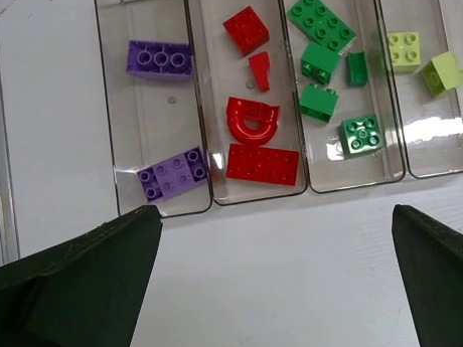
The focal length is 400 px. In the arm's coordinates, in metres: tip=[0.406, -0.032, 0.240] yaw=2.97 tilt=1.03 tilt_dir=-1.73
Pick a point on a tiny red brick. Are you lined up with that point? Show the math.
Tiny red brick: at (247, 29)
Spot straight below the gripper: (290, 221)
Error right in the image ≈ -0.039 m
Error up in the image ≈ 0.177 m
Image right, in the arm's axes = (cos(yaw), sin(yaw)) = (cos(2.97), sin(2.97)) = (-0.985, 0.171)
Image up, in the arm's axes = (-sin(yaw), cos(yaw)) = (-0.171, -0.985)
Move = error right * image right + error up * image up = -0.039 * (-0.985, 0.171) + 0.177 * (-0.171, -0.985) = (0.008, -0.181) m
New position = tip + move = (0.406, -0.032) + (0.008, -0.181) = (0.414, -0.213) m
Distance to move = sqrt(0.008^2 + (-0.181)^2) = 0.181 m
Lined up (within 0.02 m)? 0.181 >= 0.02, so no
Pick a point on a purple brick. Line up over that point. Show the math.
Purple brick: at (166, 61)
Spot straight below the gripper: (290, 221)
Error right in the image ≈ -0.113 m
Error up in the image ≈ 0.146 m
Image right, in the arm's axes = (cos(yaw), sin(yaw)) = (cos(2.97), sin(2.97)) = (-0.985, 0.171)
Image up, in the arm's axes = (-sin(yaw), cos(yaw)) = (-0.171, -0.985)
Move = error right * image right + error up * image up = -0.113 * (-0.985, 0.171) + 0.146 * (-0.171, -0.985) = (0.086, -0.163) m
New position = tip + move = (0.406, -0.032) + (0.086, -0.163) = (0.492, -0.195) m
Distance to move = sqrt(0.086^2 + (-0.163)^2) = 0.184 m
Lined up before the move (within 0.02 m)? 0.184 >= 0.02, so no
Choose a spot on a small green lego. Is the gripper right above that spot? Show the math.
Small green lego: at (443, 74)
Spot straight below the gripper: (290, 221)
Error right in the image ≈ 0.137 m
Error up in the image ≈ 0.126 m
Image right, in the arm's axes = (cos(yaw), sin(yaw)) = (cos(2.97), sin(2.97)) = (-0.985, 0.171)
Image up, in the arm's axes = (-sin(yaw), cos(yaw)) = (-0.171, -0.985)
Move = error right * image right + error up * image up = 0.137 * (-0.985, 0.171) + 0.126 * (-0.171, -0.985) = (-0.156, -0.101) m
New position = tip + move = (0.406, -0.032) + (-0.156, -0.101) = (0.250, -0.133) m
Distance to move = sqrt((-0.156)^2 + (-0.101)^2) = 0.186 m
Lined up (within 0.02 m)? 0.186 >= 0.02, so no
